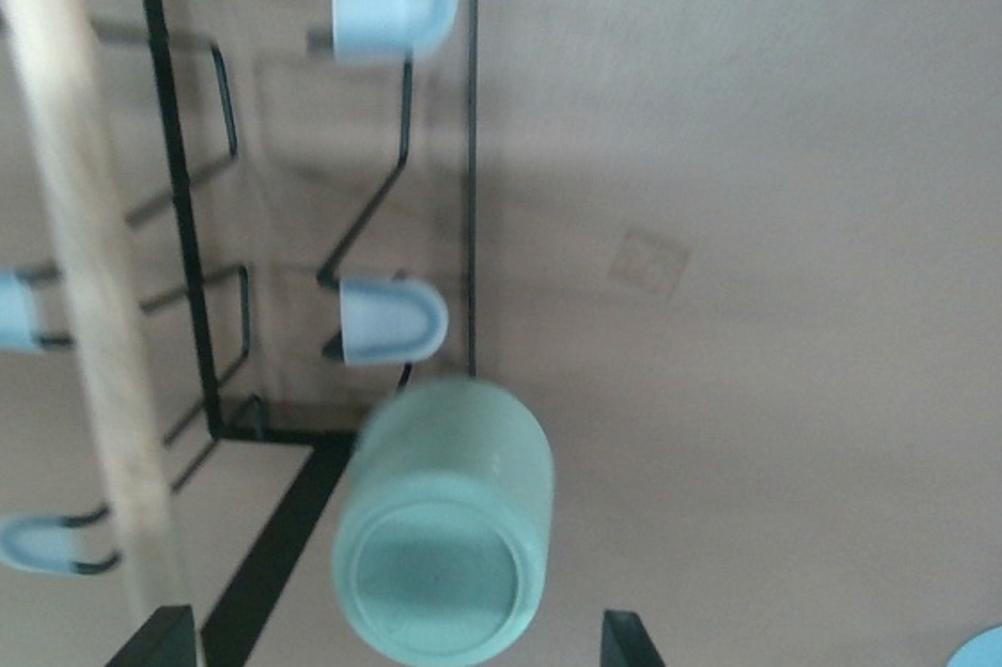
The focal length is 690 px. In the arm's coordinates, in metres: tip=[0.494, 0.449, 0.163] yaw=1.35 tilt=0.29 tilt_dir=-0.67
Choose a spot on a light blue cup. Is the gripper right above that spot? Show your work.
Light blue cup: at (444, 519)
Where the gripper would land: (422, 562)
Error right in the picture ≈ 0.006 m
Error up in the picture ≈ 0.013 m
Picture right, in the arm's axes = (cos(yaw), sin(yaw)) = (cos(1.35), sin(1.35)) = (0.219, 0.976)
Picture up, in the arm's axes = (-sin(yaw), cos(yaw)) = (-0.976, 0.219)
Move = error right × picture right + error up × picture up = 0.006 × (0.219, 0.976) + 0.013 × (-0.976, 0.219) = (-0.011, 0.009) m
Target = tip + move = (0.494, 0.449) + (-0.011, 0.009) = (0.483, 0.458) m
Distance to move = √((-0.011)² + 0.009²) = 0.014 m
Lined up (within 0.02 m)? 0.014 < 0.02, so yes
